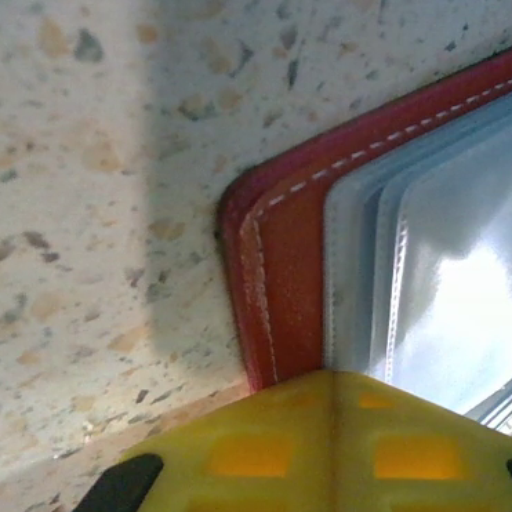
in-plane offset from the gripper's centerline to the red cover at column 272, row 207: 0.7 cm to the left, then 4.5 cm up
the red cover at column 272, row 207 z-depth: 6.0 cm
